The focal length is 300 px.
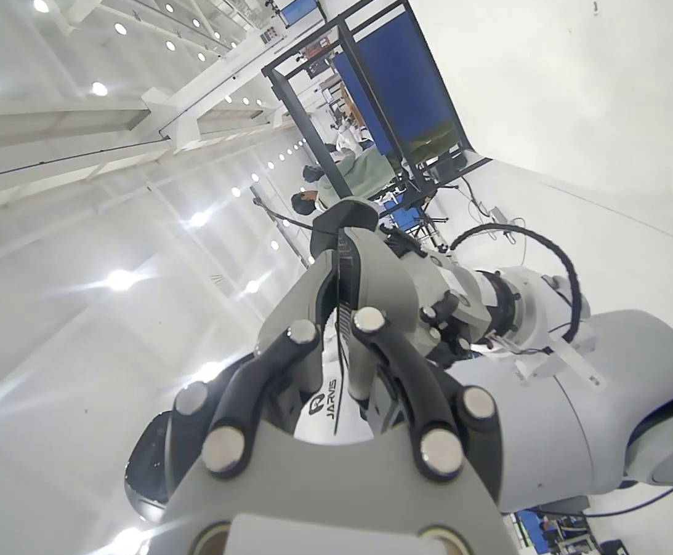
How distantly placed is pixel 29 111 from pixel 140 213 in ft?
5.894

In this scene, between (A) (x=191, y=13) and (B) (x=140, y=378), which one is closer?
(B) (x=140, y=378)

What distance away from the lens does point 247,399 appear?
72 mm

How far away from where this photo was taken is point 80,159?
344.4 cm

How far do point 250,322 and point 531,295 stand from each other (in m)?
5.239

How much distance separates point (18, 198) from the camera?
3145 mm

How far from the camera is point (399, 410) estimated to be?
0.076 m

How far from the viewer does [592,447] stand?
1.251 feet

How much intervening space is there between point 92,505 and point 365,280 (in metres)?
4.931

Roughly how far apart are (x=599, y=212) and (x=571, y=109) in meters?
1.401

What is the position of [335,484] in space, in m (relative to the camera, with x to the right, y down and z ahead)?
(0.000, 0.040, 0.059)

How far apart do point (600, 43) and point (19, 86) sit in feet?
15.549

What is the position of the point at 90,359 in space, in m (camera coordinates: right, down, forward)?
(-3.036, 1.036, 3.541)

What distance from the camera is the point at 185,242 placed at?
4665mm

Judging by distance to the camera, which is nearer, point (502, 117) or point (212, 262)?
point (502, 117)

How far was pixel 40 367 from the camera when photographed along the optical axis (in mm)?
3115

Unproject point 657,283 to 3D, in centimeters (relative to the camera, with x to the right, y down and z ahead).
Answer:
(133.8, 2.8, 120.2)

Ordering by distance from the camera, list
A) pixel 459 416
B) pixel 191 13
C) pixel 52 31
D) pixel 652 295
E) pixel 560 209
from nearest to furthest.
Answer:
pixel 459 416 < pixel 652 295 < pixel 560 209 < pixel 52 31 < pixel 191 13

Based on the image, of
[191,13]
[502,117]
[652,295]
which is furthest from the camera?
[191,13]

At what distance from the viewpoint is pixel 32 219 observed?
10.696 ft

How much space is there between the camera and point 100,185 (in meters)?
3.918

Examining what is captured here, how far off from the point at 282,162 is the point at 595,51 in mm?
7133

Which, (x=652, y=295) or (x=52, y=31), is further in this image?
(x=52, y=31)
